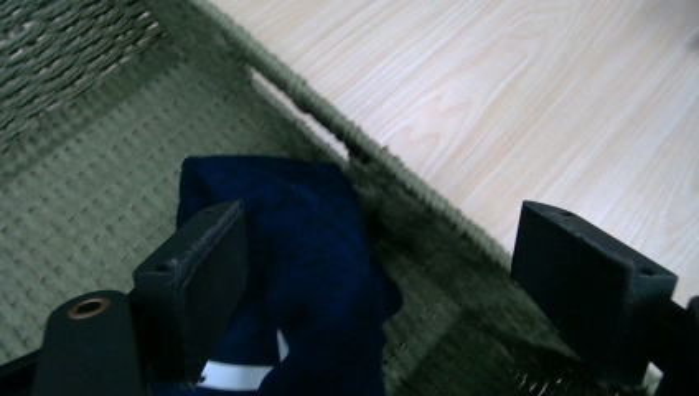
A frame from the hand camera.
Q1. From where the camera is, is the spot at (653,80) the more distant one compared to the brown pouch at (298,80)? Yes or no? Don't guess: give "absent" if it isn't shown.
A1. absent

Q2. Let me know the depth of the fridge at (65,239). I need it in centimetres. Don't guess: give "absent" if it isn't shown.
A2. absent

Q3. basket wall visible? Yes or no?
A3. yes

